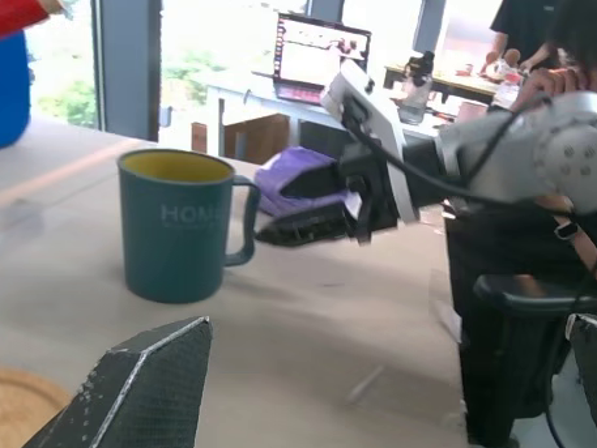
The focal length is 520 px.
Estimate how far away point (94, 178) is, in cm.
53.1
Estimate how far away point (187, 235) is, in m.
0.33
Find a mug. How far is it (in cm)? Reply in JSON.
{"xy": [175, 190], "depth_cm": 31.1}
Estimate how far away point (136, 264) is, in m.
0.34
